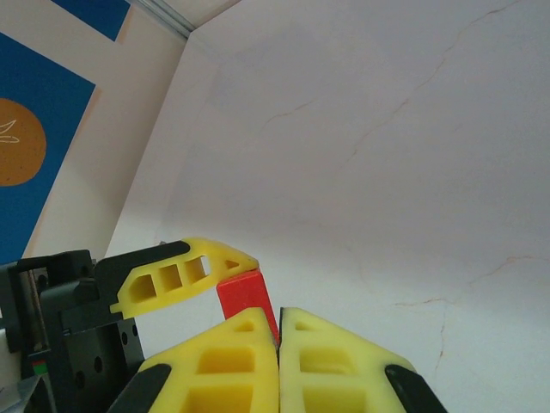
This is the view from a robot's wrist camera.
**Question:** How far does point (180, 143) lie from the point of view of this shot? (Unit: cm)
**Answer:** 62.2 centimeters

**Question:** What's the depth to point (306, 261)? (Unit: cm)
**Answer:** 32.8 centimeters

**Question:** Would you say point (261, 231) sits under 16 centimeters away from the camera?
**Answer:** no

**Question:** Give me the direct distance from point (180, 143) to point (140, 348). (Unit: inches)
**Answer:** 19.2 inches

